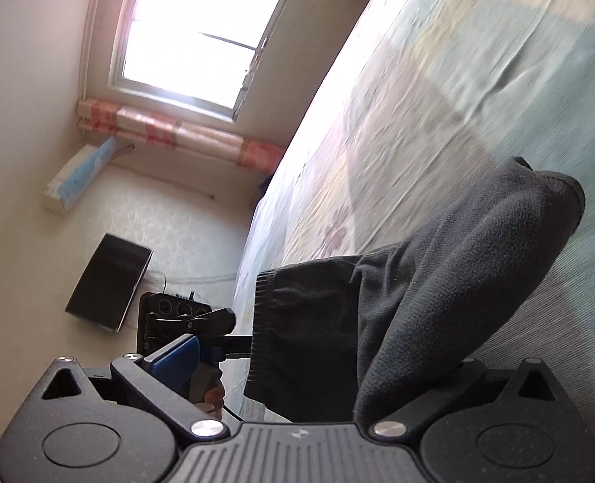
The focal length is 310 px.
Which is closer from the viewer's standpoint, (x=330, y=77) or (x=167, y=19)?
(x=330, y=77)

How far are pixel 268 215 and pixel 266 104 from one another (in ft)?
5.324

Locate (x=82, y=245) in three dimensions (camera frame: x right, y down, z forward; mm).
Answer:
(-1744, -5, 2069)

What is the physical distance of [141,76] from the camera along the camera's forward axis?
2.503 meters

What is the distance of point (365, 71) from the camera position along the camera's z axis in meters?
0.704

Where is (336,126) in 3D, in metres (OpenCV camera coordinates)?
(0.102, -0.306, 0.776)

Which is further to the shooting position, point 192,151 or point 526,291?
point 192,151

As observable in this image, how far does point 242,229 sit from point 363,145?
2.441 meters

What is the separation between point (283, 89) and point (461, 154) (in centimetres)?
254.0

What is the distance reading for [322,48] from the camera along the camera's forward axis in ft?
7.046

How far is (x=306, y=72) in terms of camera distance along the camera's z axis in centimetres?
232.2

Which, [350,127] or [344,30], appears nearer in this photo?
[350,127]

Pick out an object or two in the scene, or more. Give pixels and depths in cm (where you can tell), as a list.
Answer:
- window (194, 44)
- dark screen (108, 281): 191.5 cm
- garment (468, 281): 7.6 cm

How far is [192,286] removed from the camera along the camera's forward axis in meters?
2.317

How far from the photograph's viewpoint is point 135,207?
254.0 cm

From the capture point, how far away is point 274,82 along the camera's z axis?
2430 mm

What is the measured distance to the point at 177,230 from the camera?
2593 millimetres

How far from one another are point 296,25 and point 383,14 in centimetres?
166.1
